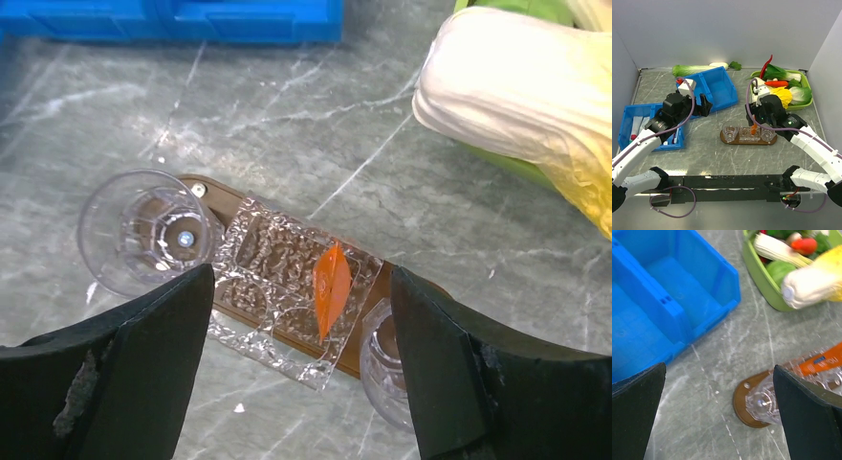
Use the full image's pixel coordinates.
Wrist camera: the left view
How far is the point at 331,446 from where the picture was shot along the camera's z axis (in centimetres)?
34.1

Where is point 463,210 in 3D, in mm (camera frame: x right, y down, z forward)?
(140, -16, 350)

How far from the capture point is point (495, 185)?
1.150ft

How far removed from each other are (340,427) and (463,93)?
29.5cm

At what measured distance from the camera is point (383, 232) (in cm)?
35.1

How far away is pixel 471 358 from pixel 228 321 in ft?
0.643

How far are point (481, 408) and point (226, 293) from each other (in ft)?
0.648

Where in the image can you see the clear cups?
(143, 230)

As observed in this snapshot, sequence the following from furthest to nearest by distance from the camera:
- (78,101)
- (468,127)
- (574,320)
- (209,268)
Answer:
(78,101), (574,320), (468,127), (209,268)

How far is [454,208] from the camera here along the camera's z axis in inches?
13.79

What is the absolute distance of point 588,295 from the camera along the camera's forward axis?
0.343 meters

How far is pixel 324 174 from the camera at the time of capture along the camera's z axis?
35.5 cm

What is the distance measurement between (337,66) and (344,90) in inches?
0.97

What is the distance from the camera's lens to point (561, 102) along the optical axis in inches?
7.89

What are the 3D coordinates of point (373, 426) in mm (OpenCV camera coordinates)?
(55, 181, 341)

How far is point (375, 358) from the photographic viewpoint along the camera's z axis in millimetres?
308

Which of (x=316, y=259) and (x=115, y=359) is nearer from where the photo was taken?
(x=115, y=359)

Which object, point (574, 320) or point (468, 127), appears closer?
point (468, 127)
